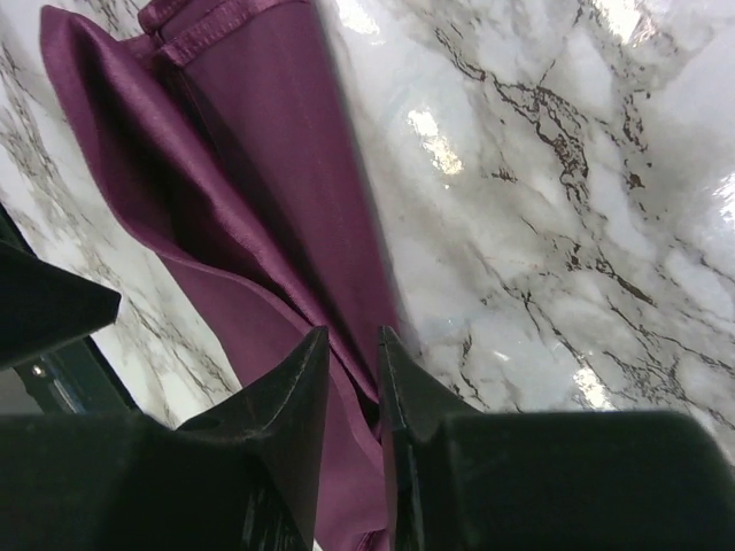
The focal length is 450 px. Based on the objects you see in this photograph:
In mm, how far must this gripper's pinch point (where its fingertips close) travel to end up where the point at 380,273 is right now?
32

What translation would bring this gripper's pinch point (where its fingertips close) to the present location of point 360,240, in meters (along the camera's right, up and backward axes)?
(0.002, 0.033, -0.018)

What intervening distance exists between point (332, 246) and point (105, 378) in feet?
0.795

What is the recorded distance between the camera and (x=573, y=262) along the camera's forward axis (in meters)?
0.140

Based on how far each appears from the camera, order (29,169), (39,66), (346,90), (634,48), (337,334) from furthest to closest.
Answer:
(29,169) > (39,66) > (337,334) > (346,90) > (634,48)

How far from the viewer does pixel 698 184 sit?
0.118 metres

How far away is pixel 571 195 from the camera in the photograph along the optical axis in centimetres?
13.4

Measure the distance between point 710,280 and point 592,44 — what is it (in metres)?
0.073

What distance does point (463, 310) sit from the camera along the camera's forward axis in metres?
0.164

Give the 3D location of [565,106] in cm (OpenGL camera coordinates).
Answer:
(5.5, 4.9, -12.6)

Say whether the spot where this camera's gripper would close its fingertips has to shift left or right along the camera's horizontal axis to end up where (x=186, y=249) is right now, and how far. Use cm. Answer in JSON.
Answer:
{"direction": "left", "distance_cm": 7.0}

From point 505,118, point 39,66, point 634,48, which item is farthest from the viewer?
point 39,66

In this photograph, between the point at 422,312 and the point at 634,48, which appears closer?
the point at 634,48

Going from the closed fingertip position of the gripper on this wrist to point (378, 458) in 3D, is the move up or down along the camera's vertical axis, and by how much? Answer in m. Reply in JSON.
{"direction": "down", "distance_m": 0.054}

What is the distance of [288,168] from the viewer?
167 mm

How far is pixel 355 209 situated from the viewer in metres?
0.164

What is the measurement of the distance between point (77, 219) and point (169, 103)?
14.6 centimetres

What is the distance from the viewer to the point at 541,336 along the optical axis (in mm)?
153

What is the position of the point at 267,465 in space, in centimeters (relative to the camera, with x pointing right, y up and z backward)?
(-1.5, -2.8, -6.7)

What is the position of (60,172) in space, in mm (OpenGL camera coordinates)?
(-178, 60, -256)

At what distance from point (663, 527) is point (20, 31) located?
31.6 cm

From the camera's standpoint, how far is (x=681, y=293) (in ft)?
0.422

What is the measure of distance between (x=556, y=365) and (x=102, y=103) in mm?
184

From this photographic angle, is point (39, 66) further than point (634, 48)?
Yes

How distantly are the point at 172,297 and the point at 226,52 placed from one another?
137 mm

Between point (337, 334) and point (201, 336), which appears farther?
point (201, 336)

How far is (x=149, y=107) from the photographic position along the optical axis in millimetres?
158
